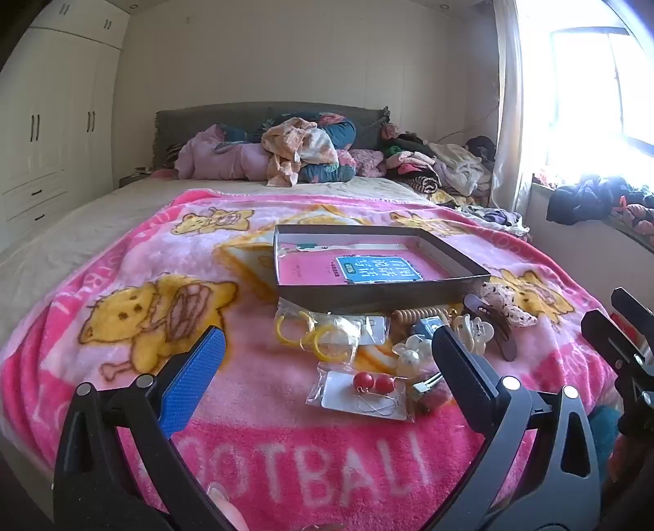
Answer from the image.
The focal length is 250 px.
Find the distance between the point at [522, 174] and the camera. approx. 5 feet
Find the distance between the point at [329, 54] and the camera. approx. 6 feet
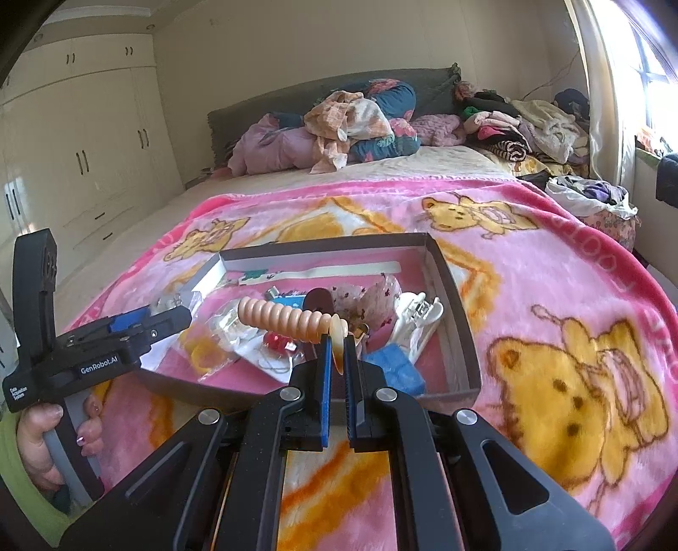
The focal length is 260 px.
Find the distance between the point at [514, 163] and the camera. approx. 4 feet
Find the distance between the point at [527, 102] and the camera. approx. 4 feet
